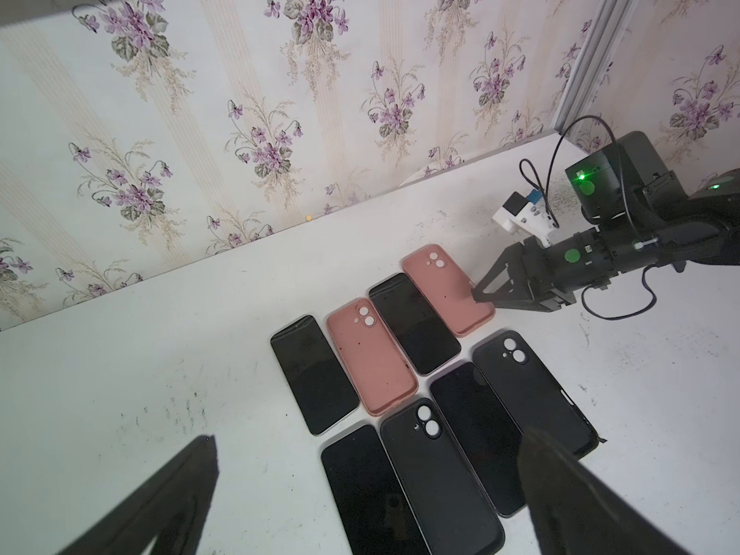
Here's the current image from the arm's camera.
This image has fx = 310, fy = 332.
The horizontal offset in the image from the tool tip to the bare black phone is 6.4 cm right.
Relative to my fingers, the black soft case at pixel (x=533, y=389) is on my right.
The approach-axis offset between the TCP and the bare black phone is 31.1 cm.
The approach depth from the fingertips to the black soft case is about 22.5 cm.
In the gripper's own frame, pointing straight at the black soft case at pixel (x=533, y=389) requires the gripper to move down.
